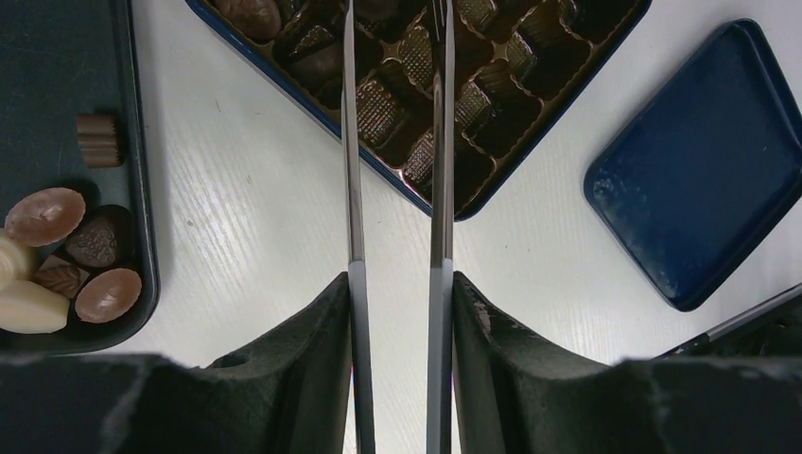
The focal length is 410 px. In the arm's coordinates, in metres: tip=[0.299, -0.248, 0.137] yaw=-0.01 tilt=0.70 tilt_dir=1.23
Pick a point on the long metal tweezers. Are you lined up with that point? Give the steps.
Long metal tweezers: pixel (357, 279)
Spot straight below the gripper: (351, 215)
Gap right in the image ≈ -0.017 m
Gap up in the image ≈ 0.006 m, ignoring height (the point only appears below the landing spot because of the viewpoint)
Image right, in the arm's axes = (cos(yaw), sin(yaw)) = (cos(-0.01), sin(-0.01)) = (1.000, -0.010)
Image up, in the arm's axes = (-sin(yaw), cos(yaw)) = (0.010, 1.000)
Move = gap right * image right + gap up * image up = -0.017 * (1.000, -0.010) + 0.006 * (0.010, 1.000) = (-0.017, 0.006) m
Goal = tip + move = (0.299, -0.248) + (-0.017, 0.006) = (0.282, -0.242) m
Distance to move = sqrt((-0.017)^2 + 0.006^2) = 0.018 m
Lined up (within 0.02 m)? 0.018 < 0.02, so yes
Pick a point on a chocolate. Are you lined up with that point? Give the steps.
Chocolate: pixel (45, 215)
Spot straight below the gripper: (351, 215)
Gap right in the image ≈ -0.156 m
Gap up in the image ≈ 0.013 m
Image right, in the arm's axes = (cos(yaw), sin(yaw)) = (cos(-0.01), sin(-0.01)) = (1.000, -0.010)
Image up, in the arm's axes = (-sin(yaw), cos(yaw)) = (0.010, 1.000)
Move = gap right * image right + gap up * image up = -0.156 * (1.000, -0.010) + 0.013 * (0.010, 1.000) = (-0.156, 0.015) m
Goal = tip + move = (0.299, -0.248) + (-0.156, 0.015) = (0.143, -0.233) m
Distance to move = sqrt((-0.156)^2 + 0.015^2) = 0.157 m
Lined up (within 0.02 m)? 0.157 >= 0.02, so no
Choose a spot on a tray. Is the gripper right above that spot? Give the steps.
Tray: pixel (68, 75)
Spot straight below the gripper: (351, 215)
Gap right in the image ≈ -0.142 m
Gap up in the image ≈ 0.082 m
Image right, in the arm's axes = (cos(yaw), sin(yaw)) = (cos(-0.01), sin(-0.01)) = (1.000, -0.010)
Image up, in the arm's axes = (-sin(yaw), cos(yaw)) = (0.010, 1.000)
Move = gap right * image right + gap up * image up = -0.142 * (1.000, -0.010) + 0.082 * (0.010, 1.000) = (-0.141, 0.083) m
Goal = tip + move = (0.299, -0.248) + (-0.141, 0.083) = (0.158, -0.165) m
Distance to move = sqrt((-0.141)^2 + 0.083^2) = 0.164 m
Lined up (within 0.02 m)? 0.164 >= 0.02, so no
